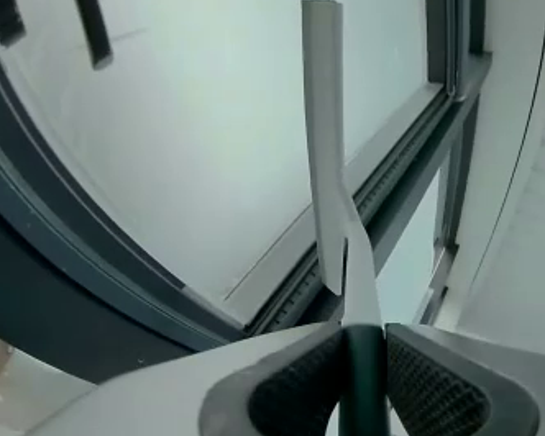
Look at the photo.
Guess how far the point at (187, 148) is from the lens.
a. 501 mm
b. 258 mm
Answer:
b. 258 mm
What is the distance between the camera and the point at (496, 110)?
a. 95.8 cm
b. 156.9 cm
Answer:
a. 95.8 cm
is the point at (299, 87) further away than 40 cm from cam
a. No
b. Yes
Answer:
a. No
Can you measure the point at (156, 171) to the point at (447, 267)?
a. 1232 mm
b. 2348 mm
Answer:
b. 2348 mm
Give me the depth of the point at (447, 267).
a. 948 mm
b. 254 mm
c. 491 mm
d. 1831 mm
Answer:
d. 1831 mm
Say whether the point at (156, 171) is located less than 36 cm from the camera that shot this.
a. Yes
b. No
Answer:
a. Yes
